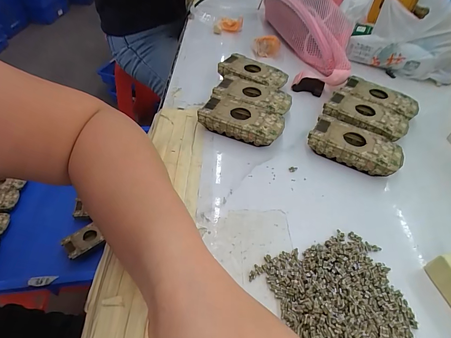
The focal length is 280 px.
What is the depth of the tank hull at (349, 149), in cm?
31.8
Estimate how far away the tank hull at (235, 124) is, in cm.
33.9
